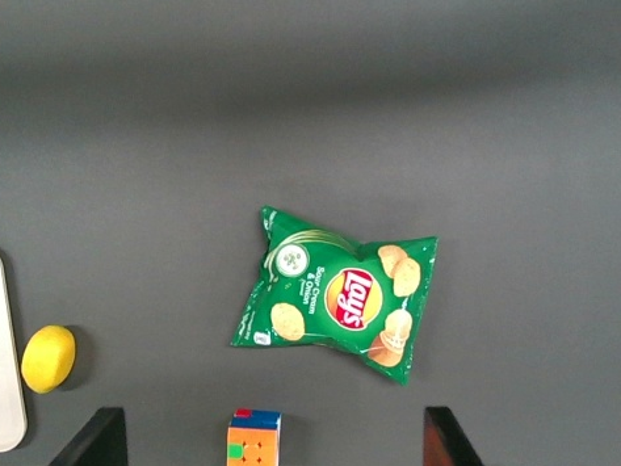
Query: From where this photo was taken, how far away is point (x=570, y=193) in cm? Tell me briefly.
Result: Somewhere near 57.7 centimeters.
Query: how far is point (x=33, y=238) from point (x=570, y=193) in real life
Report lengths in cm. Tell me briefly.
Result: Estimated: 61.9 centimeters.
Query: How far into the scene is point (x=16, y=292), counting from the camera in cm? Tell me briefly.
Result: Looks like 62.7 centimeters.
